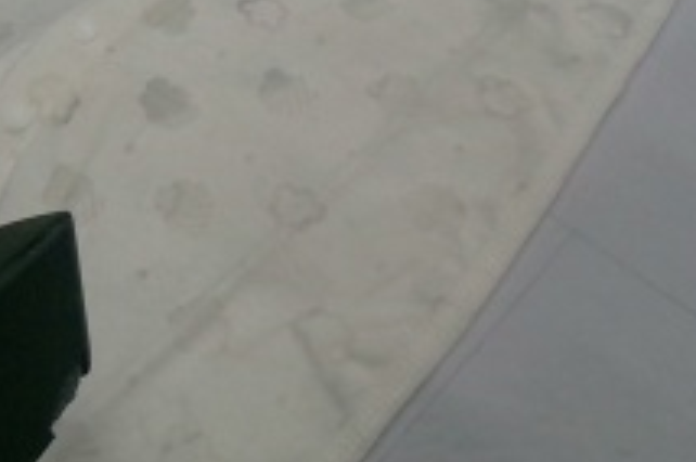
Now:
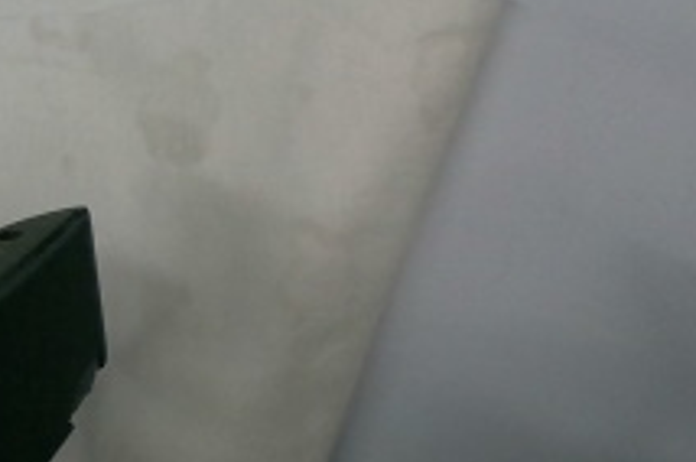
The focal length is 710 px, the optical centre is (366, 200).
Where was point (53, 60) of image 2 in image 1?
out of view
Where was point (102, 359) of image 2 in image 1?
on the gripper
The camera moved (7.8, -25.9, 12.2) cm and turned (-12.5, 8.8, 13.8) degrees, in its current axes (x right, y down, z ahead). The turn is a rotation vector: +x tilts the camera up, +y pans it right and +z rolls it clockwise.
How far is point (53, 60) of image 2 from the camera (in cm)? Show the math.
Same point in image 1: out of view, so can't triangulate
Estimated depth: about 12.1 cm
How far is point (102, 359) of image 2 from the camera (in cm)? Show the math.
Same point in image 1: it moves with the camera, so can't triangulate
Estimated depth: about 10.6 cm
